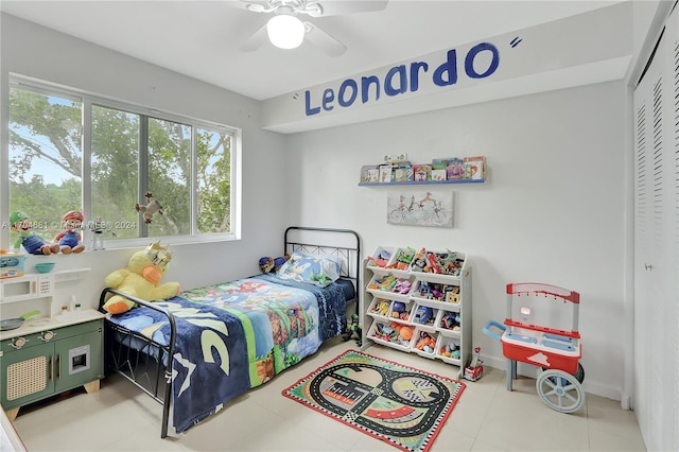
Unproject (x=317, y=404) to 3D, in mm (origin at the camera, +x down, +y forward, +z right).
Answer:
(1235, 2309, -150)

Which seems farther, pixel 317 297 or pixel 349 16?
pixel 317 297

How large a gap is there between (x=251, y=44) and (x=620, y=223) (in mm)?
2783

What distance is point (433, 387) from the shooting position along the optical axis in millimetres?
2525

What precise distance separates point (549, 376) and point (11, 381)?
11.3 ft

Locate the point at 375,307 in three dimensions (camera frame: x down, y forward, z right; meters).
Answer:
(0.80, 3.31, 0.35)

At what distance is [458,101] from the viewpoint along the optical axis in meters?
2.83

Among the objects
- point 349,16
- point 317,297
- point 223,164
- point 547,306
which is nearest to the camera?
point 349,16

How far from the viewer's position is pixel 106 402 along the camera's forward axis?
7.57 feet

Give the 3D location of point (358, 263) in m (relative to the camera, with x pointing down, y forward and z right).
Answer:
(0.41, 3.64, 0.20)

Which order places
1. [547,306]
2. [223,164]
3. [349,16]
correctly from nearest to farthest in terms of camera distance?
[349,16], [547,306], [223,164]

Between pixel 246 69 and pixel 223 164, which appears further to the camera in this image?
pixel 223 164

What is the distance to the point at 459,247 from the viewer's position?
3041 millimetres

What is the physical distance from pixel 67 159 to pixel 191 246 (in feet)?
3.88

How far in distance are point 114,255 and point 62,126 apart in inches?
40.9

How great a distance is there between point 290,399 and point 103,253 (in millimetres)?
1856

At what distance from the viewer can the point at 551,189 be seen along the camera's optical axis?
8.54 feet

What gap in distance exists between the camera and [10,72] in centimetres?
221

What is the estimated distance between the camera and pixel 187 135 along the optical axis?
334 centimetres

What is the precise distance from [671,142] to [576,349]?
1.45 meters

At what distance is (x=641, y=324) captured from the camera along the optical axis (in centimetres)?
204

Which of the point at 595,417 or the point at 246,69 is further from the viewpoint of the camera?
the point at 246,69

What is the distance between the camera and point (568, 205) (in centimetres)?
254
